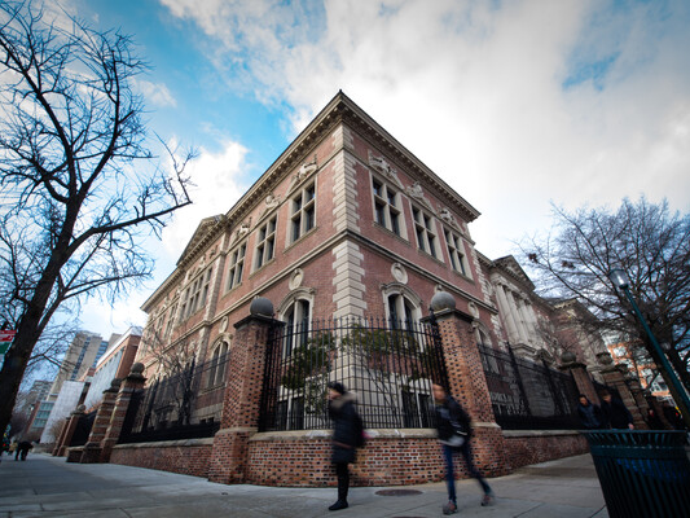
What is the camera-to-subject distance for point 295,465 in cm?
598

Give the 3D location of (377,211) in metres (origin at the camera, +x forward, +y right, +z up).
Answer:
(14.50, 1.43, 2.11)

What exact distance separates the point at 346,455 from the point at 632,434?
295cm

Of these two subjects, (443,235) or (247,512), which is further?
(443,235)

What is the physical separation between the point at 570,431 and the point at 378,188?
11.8m

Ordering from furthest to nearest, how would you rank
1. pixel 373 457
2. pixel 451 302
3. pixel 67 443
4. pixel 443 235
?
pixel 67 443
pixel 443 235
pixel 451 302
pixel 373 457

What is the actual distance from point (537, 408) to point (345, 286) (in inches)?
353

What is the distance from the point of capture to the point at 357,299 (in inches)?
402

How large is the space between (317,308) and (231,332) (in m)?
7.06

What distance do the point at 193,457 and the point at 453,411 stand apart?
24.2ft

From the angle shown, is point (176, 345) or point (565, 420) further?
point (176, 345)

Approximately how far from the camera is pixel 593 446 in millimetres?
2746

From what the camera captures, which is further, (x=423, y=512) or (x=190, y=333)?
(x=190, y=333)

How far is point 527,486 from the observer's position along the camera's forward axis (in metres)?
5.04

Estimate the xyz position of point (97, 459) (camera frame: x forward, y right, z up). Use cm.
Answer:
(1354, -1012, -816)

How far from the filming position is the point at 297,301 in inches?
484

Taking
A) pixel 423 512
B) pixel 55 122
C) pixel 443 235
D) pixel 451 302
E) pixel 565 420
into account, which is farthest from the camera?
pixel 443 235

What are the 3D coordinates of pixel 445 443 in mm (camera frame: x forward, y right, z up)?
(4303, 1325, -2417)

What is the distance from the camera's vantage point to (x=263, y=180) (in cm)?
1821

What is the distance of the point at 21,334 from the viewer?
7578mm

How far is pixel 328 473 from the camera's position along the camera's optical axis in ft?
19.0

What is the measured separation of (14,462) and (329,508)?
20.5 metres

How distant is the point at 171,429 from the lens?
34.1ft
